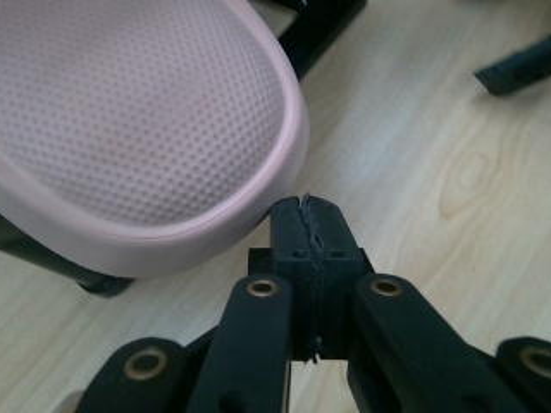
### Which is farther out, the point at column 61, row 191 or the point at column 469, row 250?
The point at column 469, row 250.

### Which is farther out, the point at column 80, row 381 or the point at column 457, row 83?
The point at column 457, row 83.

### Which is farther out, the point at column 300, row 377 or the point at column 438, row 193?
The point at column 438, row 193.

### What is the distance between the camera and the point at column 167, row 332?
About 18.9 cm.

